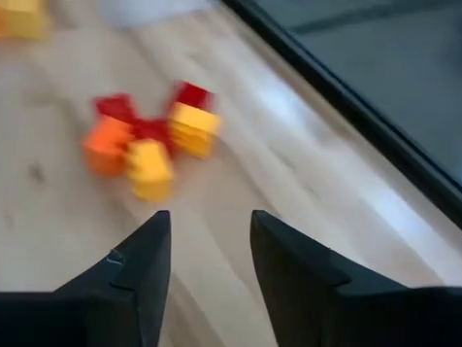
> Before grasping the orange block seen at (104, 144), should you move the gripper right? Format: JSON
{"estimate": false}
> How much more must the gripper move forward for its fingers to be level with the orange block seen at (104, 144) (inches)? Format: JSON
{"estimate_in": 4.6}
